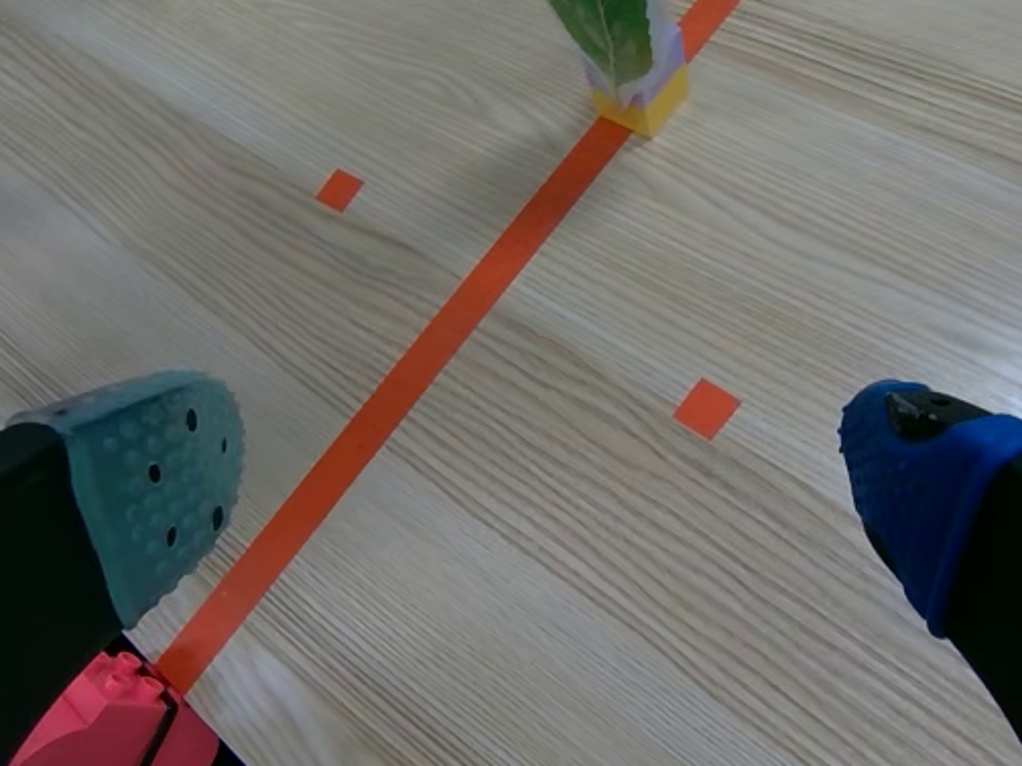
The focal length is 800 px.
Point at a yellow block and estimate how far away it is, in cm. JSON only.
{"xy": [647, 118], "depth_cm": 35.8}
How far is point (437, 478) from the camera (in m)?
0.323
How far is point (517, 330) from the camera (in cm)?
34.3
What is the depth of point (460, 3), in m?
0.430
